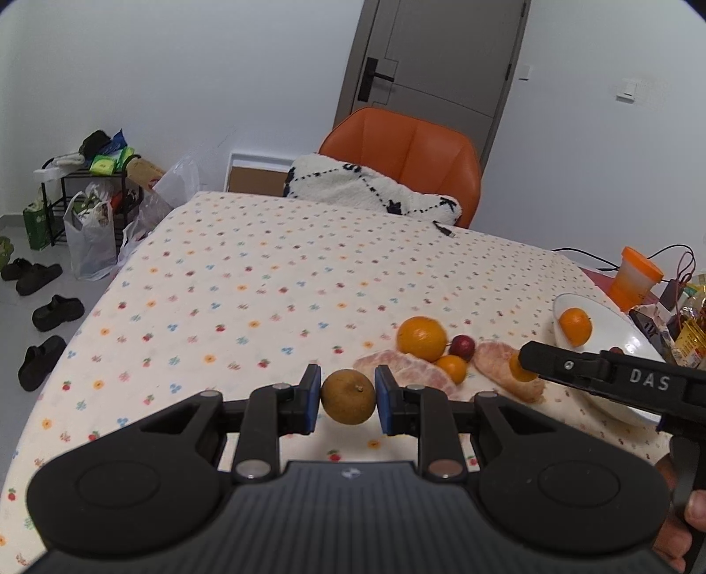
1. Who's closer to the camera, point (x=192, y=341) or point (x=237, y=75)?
point (x=192, y=341)
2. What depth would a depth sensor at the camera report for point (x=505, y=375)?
approx. 0.241 metres
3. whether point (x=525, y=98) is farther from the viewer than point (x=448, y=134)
yes
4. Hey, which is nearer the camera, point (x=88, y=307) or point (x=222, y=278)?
point (x=222, y=278)
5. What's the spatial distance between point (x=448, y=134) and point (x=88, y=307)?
approx. 1.577 metres
